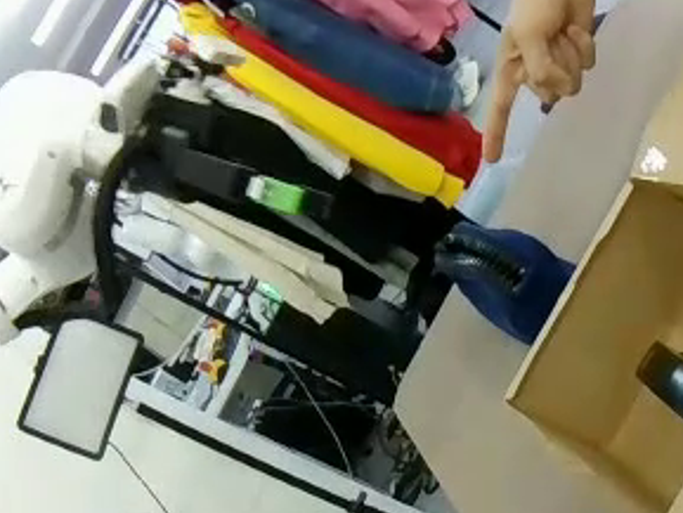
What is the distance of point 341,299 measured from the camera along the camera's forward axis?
2016 mm

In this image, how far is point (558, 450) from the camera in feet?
1.583

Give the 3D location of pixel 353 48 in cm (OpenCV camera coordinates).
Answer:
(1.7, -47.0, 190.6)

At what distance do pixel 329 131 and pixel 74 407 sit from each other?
38.90 inches

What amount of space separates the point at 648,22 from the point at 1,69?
436.1 cm

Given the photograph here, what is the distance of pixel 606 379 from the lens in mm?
579

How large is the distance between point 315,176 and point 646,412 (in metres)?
1.435

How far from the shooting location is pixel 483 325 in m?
0.891

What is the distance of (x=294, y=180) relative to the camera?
194.9cm

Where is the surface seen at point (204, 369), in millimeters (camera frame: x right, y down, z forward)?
(-534, 426, 3251)

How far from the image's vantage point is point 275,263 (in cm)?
199.8

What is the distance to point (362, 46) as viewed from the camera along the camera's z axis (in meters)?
1.915

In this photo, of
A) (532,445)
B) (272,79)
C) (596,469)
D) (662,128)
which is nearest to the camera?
(596,469)

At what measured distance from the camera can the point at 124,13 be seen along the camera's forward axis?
19.535 ft

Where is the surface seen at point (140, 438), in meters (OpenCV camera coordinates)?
(-0.293, 0.254, 1.190)

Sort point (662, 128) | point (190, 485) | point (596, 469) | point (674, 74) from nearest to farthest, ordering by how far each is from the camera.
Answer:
point (596, 469)
point (662, 128)
point (674, 74)
point (190, 485)

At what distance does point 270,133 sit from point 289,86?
0.114 meters

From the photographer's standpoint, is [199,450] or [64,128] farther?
[199,450]

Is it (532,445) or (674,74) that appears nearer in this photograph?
(532,445)

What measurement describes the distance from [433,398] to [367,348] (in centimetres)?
192.9

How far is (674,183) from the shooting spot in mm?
506

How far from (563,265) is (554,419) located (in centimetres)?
17.3

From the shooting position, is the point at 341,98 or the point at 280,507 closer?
the point at 280,507
